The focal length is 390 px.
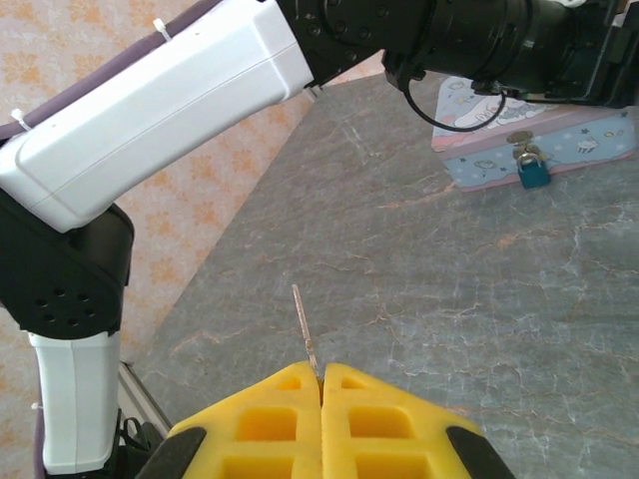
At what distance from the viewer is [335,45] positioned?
0.21m

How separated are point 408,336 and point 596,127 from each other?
0.841 feet

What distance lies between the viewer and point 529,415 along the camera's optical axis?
29.1 cm

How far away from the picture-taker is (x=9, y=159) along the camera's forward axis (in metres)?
0.21

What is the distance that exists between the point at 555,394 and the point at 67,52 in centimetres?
79.6

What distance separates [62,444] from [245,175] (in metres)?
0.60

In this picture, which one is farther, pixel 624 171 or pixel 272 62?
pixel 624 171

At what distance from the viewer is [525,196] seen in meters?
0.40

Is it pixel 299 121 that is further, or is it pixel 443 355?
pixel 299 121

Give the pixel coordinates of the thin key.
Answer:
(307, 330)

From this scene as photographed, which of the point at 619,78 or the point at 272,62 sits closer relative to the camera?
the point at 272,62

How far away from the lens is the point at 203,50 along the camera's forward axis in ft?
0.66

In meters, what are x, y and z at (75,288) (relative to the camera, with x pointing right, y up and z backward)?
(-0.156, -0.033, -0.244)

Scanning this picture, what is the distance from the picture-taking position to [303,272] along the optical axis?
55.2 centimetres

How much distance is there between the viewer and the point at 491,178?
424 millimetres

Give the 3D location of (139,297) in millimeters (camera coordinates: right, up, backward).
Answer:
(-353, -118, -744)

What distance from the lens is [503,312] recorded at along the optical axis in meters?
0.35

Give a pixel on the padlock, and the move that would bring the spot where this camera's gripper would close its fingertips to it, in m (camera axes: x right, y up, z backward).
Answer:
[531, 170], offset (0.208, 0.101, -0.294)

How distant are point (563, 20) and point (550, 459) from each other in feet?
0.96

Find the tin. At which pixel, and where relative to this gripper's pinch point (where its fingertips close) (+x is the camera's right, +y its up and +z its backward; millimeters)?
[589,135], offset (241, 127, -257)
